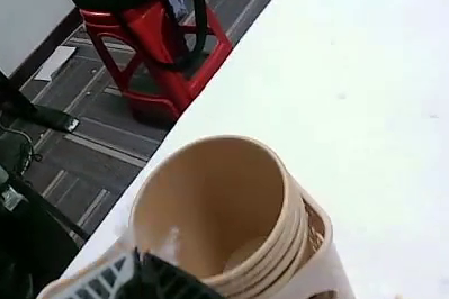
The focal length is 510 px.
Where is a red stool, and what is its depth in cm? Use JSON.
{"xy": [150, 21], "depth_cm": 143.0}
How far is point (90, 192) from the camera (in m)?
1.654
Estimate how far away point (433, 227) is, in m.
0.359
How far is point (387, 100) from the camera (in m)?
0.437
